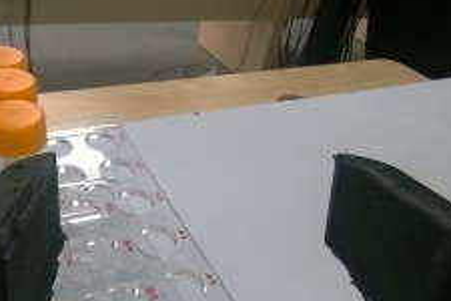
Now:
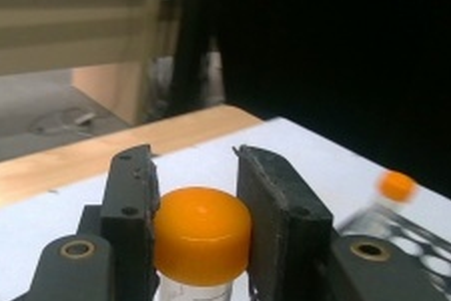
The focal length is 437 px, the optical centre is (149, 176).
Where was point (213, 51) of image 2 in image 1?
[361, 16]
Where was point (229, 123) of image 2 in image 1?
[390, 77]
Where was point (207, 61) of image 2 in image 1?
[352, 27]
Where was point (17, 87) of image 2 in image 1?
[143, 39]
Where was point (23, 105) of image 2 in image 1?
[146, 57]
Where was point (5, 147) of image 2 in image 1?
hidden
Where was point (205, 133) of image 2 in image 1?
[361, 84]
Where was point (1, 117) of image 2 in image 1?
[124, 66]
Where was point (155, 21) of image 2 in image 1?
out of view
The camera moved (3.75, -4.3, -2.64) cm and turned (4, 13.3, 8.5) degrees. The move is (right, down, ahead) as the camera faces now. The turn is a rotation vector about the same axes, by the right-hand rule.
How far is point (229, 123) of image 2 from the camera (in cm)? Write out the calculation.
Same point in image 1: (390, 77)
Lens distortion: small
Corrected for the turn = (390, 77) rotated by (-4, -13.3, -8.5) degrees = (256, 92)
Shift in y = 92 - 123 = -31 px
Pixels from centre = 92 - 176 = -84 px
Depth = (focal length * move down - pixels from centre * move ahead) / shift = (437 * (-4.3) - (-84) * (-2.64)) / (-31) = (-1879.1 - 221.76) / (-31) = -2100.86 / (-31) = 67.8 cm
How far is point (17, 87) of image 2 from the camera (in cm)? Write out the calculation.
Same point in image 1: (143, 39)
Lens distortion: small
Corrected for the turn = (143, 39) rotated by (-4, -13.3, -8.5) degrees = (22, 78)
Shift in y = 78 - 87 = -9 px, too small to triangulate
Estimated depth ~ 231.5 cm
